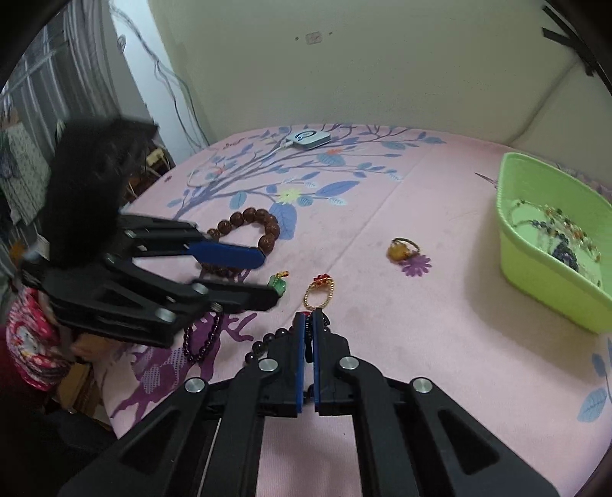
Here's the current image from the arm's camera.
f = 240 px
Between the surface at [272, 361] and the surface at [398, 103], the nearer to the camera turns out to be the surface at [272, 361].
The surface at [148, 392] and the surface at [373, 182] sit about thirty-two centimetres from each other.
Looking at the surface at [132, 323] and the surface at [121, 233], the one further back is the surface at [121, 233].
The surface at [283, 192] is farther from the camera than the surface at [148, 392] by fourteen centimetres.
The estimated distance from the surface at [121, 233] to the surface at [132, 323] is eight centimetres.
